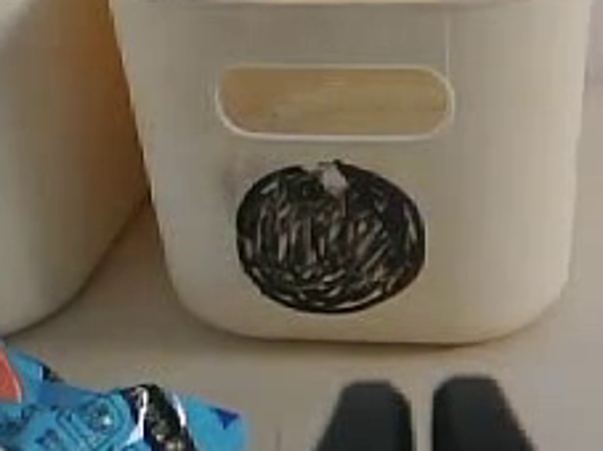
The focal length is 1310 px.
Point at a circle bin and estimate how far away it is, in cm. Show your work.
Pixel: (365, 213)
Edge pixels: (131, 80), (583, 80)
Apparent span = 583 - 131 = 452 px
Actual span ≈ 15.5 cm
Distance = focal length * actual span / apparent span = 1310 * 15.5 / 452 = 44.9 cm
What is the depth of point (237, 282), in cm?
47.9
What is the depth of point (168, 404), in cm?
39.1
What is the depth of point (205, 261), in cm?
47.9
